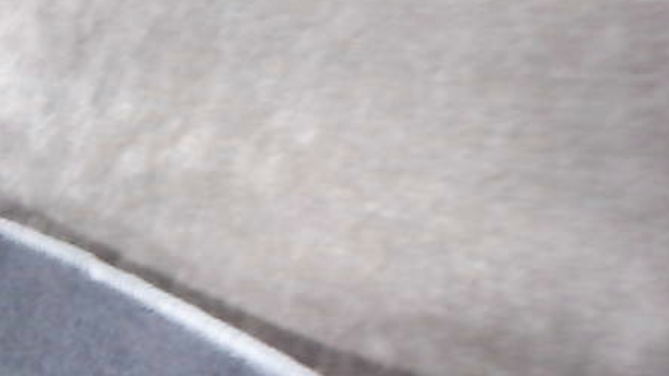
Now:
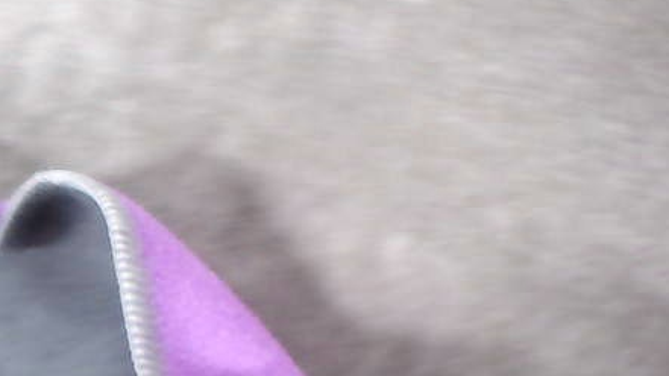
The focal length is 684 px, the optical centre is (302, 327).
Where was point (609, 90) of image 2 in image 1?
[472, 229]
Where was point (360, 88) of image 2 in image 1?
[254, 217]
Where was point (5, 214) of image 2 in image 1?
moved
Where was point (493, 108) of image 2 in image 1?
[373, 241]
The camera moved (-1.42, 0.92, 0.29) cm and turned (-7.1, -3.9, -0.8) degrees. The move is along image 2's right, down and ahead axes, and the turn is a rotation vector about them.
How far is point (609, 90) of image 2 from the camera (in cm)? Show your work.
Same point in image 1: (472, 229)
Lens distortion: small
With the camera's turn undone = (472, 229) rotated by (7.1, 3.9, 0.8) degrees = (530, 140)
Shift in x = 530 - 609 = -79 px
Pixels from centre = 530 - 302 = 228 px
Depth = (focal length * move right - pixels from centre * move ahead) / shift = (684 * (-1.42) - 228 * 0.29) / (-79) = (-971.28 - 66.12) / (-79) = -1037.4 / (-79) = 13.1 cm
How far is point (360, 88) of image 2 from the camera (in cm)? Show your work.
Same point in image 1: (254, 217)
Lens distortion: small
With the camera's turn undone = (254, 217) rotated by (7.1, 3.9, 0.8) degrees = (302, 128)
Shift in x = 302 - 360 = -58 px
Pixels from centre = 302 - 302 = 0 px
Depth = (focal length * move right - pixels from centre * move ahead) / shift = (684 * (-1.42) - 0 * 0.29) / (-58) = (-971.28 - 0) / (-58) = -971.28 / (-58) = 16.7 cm
